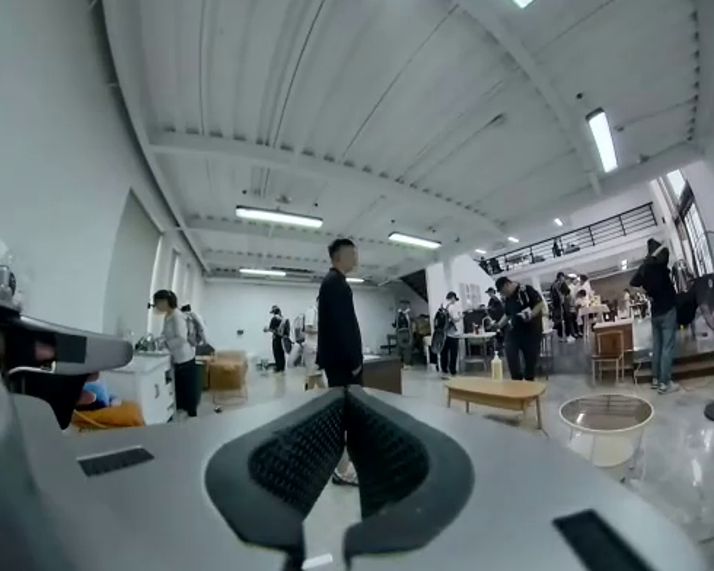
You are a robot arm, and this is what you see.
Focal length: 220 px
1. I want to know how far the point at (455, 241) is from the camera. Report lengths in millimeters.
The point at (455, 241) sits about 4907 mm away.
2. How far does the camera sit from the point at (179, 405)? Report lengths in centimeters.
Around 214.5 cm.
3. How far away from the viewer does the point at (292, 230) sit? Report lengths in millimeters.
Roughly 4050 mm.
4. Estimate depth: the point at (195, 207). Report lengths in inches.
Around 114.6 in.
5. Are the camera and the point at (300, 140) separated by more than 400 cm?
No
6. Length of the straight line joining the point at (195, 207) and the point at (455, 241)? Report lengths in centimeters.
roughly 527.6 cm
